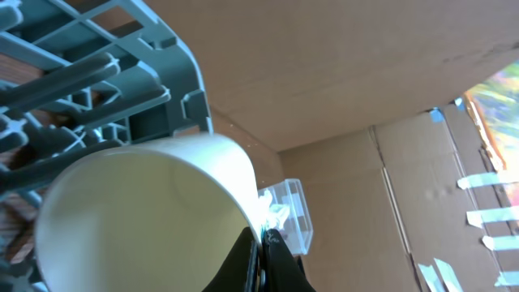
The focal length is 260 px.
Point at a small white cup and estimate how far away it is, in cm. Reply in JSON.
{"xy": [148, 210], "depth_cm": 14.5}
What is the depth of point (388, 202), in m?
1.186
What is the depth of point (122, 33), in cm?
20.5
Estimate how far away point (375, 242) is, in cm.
118.5
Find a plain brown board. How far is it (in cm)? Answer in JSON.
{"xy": [415, 141], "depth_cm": 117.5}
